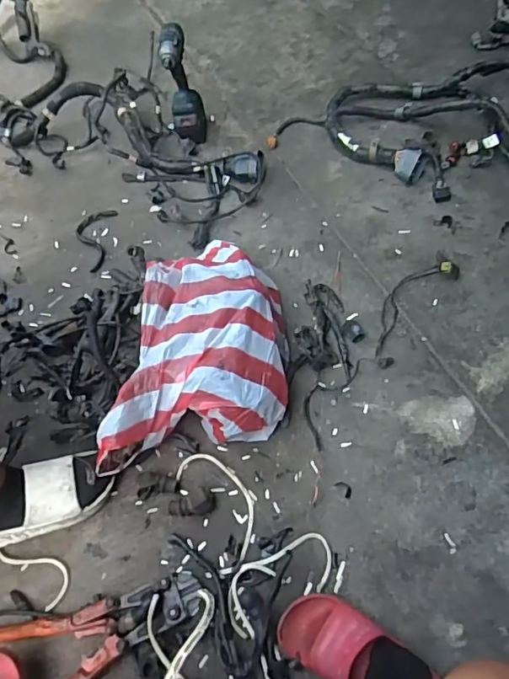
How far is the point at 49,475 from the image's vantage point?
2.937 feet

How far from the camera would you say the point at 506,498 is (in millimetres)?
886

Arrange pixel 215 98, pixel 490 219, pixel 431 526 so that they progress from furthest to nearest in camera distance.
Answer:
pixel 215 98
pixel 490 219
pixel 431 526

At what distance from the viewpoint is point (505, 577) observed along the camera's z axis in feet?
2.75

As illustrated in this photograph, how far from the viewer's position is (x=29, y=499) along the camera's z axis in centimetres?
87.2

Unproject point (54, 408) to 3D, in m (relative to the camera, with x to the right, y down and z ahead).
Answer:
(-0.404, 0.139, 1.066)

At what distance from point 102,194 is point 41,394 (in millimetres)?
565

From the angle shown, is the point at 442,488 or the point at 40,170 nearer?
the point at 442,488

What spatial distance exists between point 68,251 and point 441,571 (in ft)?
3.43

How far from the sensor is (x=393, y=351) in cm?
104.1

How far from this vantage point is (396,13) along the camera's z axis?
158.0 centimetres

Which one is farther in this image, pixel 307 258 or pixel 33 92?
pixel 33 92

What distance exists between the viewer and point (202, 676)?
809 millimetres

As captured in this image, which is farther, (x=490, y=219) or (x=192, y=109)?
(x=192, y=109)

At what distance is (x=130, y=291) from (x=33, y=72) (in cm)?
101.9

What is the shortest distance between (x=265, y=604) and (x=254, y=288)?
534 mm

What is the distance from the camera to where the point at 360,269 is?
1.17 meters

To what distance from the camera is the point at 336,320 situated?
1.09m

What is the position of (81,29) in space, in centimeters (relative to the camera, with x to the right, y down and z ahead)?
(-57.2, -102.6, 174.3)

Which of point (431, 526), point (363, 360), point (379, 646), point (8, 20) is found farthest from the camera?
point (8, 20)

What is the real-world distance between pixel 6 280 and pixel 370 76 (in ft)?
3.66

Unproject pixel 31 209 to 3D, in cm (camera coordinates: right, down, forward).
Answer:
(-57.1, -33.3, 135.1)

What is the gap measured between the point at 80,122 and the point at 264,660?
4.480 ft
